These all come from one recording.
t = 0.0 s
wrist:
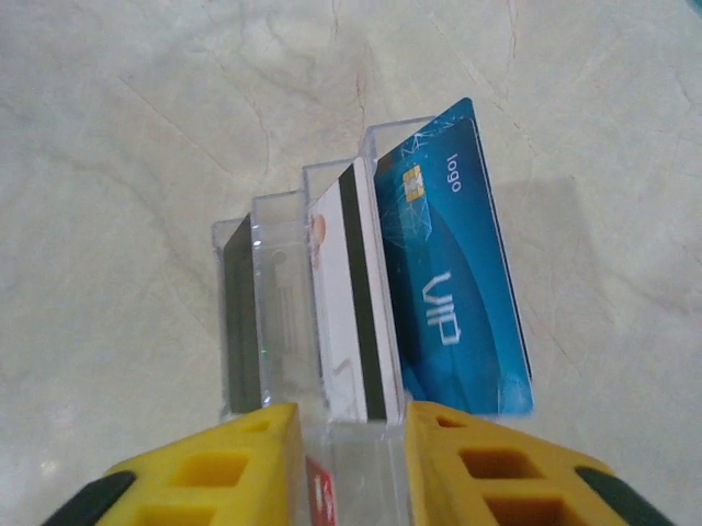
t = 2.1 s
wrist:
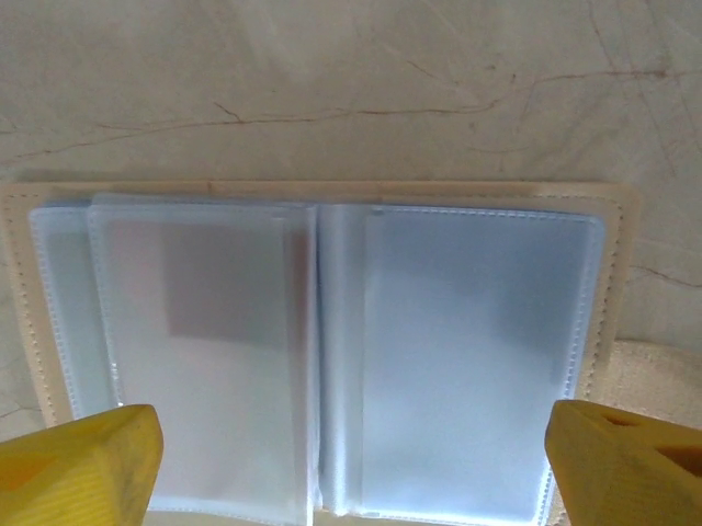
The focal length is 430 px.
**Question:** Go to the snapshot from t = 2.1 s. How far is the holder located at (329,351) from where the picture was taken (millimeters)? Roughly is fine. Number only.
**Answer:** 113

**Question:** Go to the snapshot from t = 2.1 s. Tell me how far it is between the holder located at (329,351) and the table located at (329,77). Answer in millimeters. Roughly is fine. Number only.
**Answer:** 68

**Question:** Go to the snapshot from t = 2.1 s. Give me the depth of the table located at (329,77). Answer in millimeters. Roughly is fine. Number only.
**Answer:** 101

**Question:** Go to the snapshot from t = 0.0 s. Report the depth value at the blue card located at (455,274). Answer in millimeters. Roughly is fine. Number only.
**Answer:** 127

